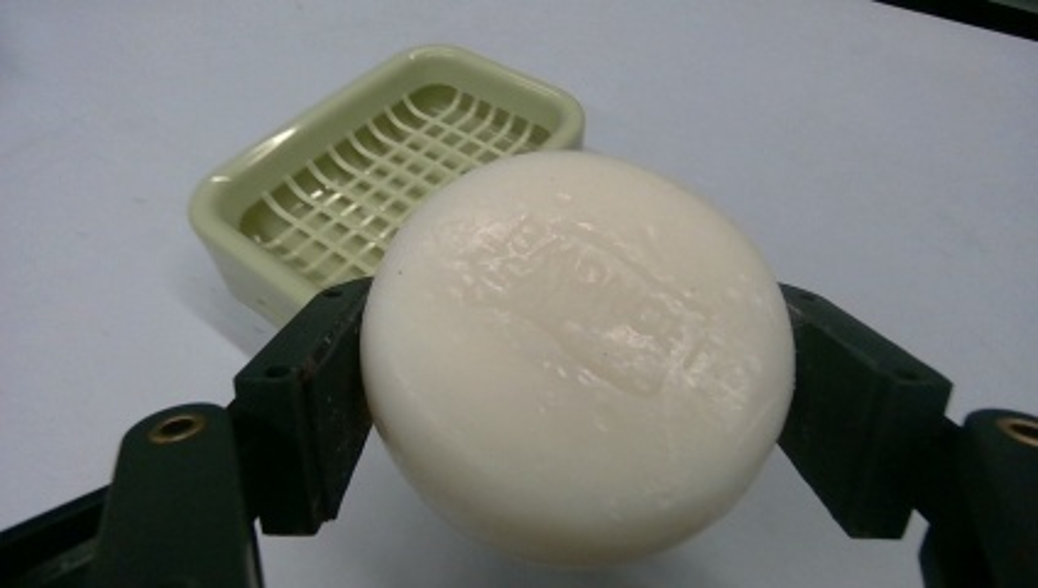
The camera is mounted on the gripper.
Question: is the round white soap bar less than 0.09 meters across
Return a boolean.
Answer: true

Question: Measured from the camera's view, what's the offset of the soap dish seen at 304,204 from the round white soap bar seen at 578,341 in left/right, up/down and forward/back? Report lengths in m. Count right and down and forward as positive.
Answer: [-0.081, -0.037, 0.111]

